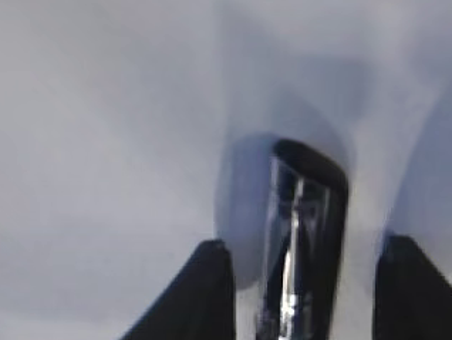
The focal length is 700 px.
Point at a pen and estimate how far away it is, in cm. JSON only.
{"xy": [292, 298], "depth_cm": 11.6}
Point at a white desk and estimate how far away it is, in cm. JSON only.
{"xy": [61, 12], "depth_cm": 10.9}
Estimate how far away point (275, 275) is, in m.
0.116
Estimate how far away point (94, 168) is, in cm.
12.1
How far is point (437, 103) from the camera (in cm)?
10.8
